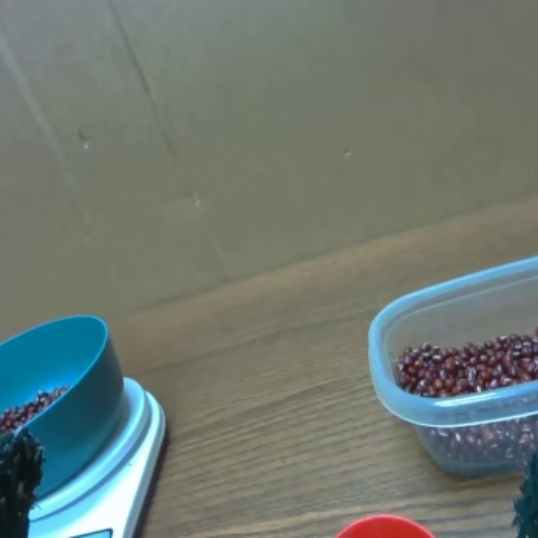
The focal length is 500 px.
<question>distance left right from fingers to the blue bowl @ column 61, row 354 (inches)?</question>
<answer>Should be 8.0 in left.</answer>
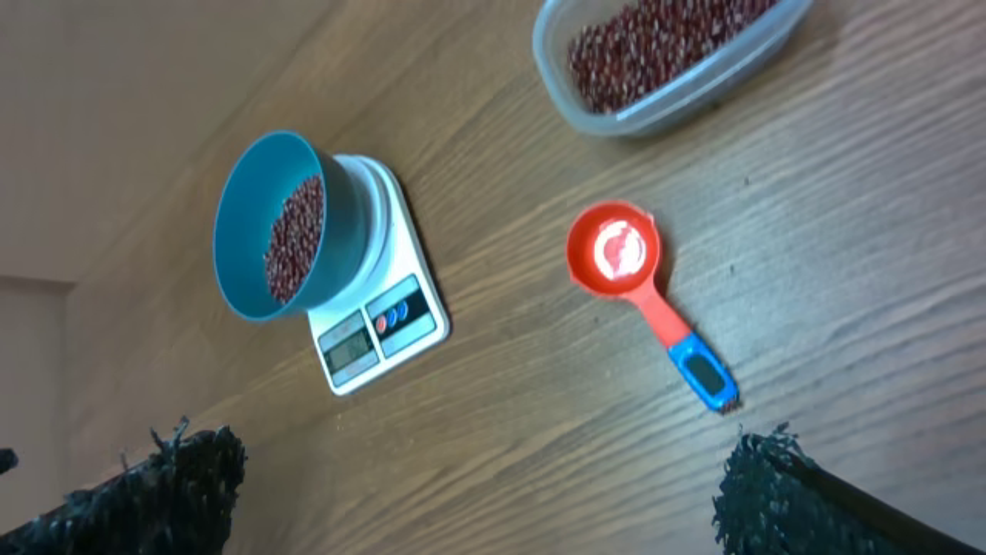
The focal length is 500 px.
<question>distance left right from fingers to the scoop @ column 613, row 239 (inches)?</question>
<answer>Should be 3.3 in right.</answer>
